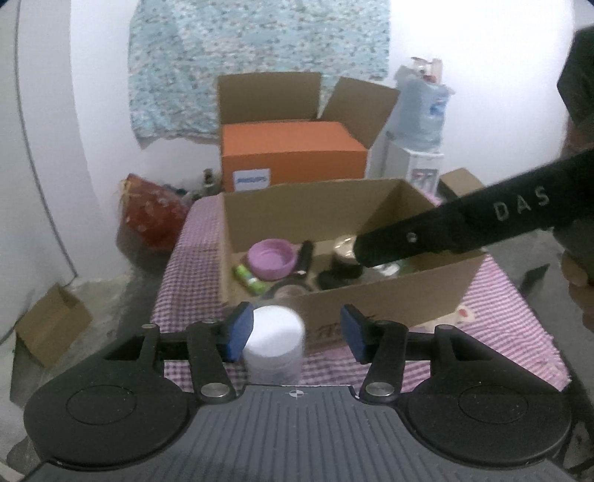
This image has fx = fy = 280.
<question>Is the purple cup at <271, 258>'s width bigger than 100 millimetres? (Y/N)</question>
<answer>N.</answer>
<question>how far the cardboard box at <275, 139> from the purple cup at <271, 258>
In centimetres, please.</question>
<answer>46.7</answer>
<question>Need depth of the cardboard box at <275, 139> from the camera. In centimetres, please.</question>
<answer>76.3</answer>
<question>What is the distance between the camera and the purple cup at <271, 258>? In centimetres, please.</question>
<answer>42.9</answer>
